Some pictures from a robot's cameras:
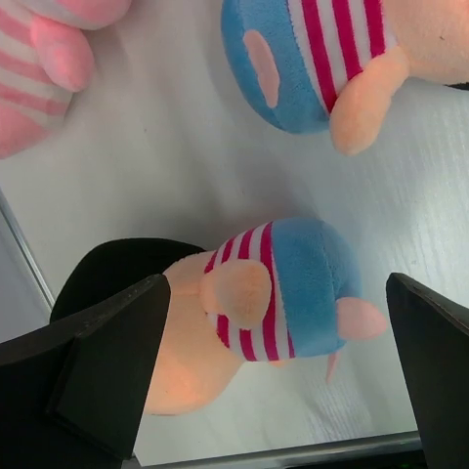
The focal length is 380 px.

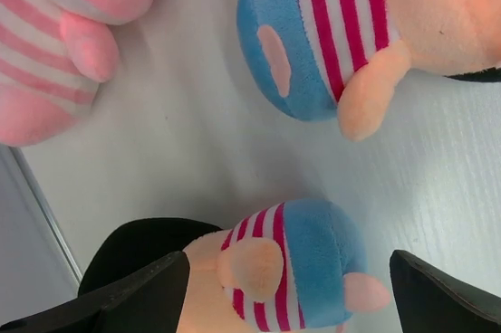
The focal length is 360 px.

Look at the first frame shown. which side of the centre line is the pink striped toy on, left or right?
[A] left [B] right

[B] right

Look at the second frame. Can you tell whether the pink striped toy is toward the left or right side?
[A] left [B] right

[B] right

